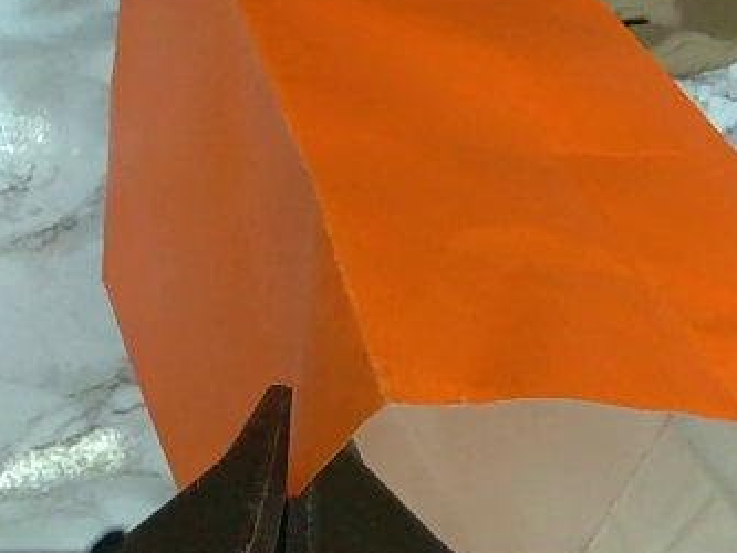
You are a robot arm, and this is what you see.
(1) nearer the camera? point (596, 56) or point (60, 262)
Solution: It's point (596, 56).
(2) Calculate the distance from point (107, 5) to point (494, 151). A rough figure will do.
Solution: I get 12 in.
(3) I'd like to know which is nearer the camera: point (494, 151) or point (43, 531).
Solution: Point (494, 151) is the nearer one.
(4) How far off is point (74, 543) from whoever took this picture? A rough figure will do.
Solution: It's roughly 17 in from the lens.
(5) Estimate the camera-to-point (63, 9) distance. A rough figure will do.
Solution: Maybe 16 in.
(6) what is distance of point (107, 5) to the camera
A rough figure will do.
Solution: I'd say 16 in.
